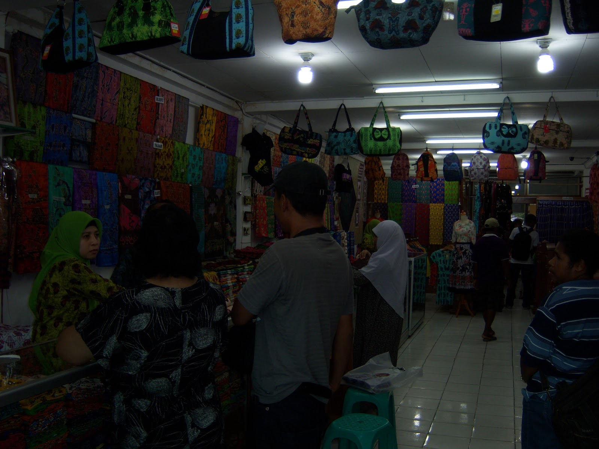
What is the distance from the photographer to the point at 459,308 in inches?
371

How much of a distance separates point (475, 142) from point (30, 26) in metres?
9.88

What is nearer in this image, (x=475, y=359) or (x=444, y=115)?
(x=475, y=359)

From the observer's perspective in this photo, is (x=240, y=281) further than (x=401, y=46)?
Yes

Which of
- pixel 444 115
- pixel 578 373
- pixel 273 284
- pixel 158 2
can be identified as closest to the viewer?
pixel 273 284

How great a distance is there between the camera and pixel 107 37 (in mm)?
3180

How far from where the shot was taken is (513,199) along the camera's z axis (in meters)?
15.8

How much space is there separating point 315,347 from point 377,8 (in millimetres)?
2155

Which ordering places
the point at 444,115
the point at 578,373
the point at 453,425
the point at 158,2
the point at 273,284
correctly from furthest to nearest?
the point at 444,115 → the point at 453,425 → the point at 158,2 → the point at 578,373 → the point at 273,284

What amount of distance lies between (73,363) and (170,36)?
2.03 metres

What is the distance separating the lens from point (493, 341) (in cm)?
758

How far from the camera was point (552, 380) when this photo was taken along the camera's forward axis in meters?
2.39

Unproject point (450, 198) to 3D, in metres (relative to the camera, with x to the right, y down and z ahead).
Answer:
(3.62, -0.63, 13.02)

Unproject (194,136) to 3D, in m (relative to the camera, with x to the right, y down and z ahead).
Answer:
(-1.32, -1.11, 6.82)

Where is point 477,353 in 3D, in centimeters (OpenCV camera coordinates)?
(227, 165, 692)

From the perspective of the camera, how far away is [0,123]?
138 inches

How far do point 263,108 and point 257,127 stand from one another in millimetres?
300

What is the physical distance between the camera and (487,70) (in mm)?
6219

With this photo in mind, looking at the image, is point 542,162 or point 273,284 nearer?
point 273,284

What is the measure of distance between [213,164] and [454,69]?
3.15m

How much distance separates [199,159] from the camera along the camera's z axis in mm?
6676

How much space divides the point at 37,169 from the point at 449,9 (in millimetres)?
3338

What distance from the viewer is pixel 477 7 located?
294cm
